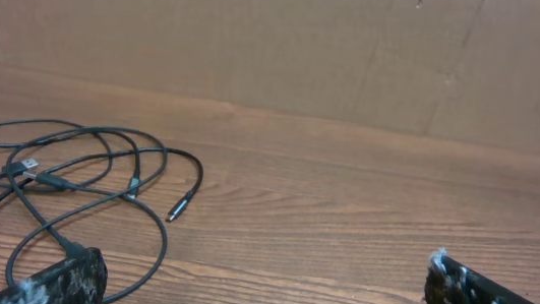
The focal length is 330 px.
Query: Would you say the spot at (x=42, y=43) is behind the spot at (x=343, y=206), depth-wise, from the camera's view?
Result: yes
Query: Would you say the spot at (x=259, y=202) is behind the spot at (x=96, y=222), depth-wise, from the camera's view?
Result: yes
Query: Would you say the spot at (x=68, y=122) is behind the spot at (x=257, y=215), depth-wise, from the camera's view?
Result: yes
